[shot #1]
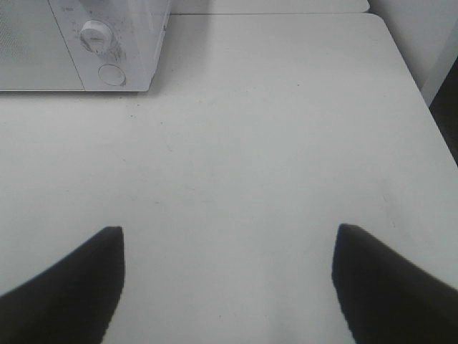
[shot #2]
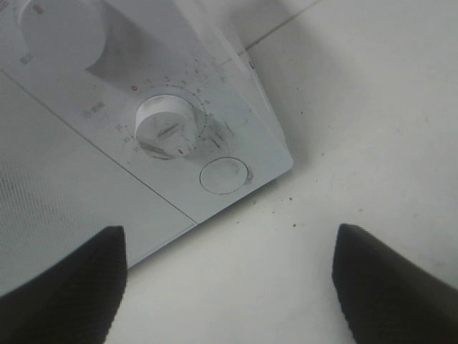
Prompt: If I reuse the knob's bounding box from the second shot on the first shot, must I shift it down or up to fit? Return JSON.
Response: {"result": "up"}

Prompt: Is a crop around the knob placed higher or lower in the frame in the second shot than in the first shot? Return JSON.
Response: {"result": "lower"}

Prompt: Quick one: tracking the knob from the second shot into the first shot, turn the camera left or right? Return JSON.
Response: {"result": "left"}

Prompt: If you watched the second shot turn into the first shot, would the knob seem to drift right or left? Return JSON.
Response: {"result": "left"}

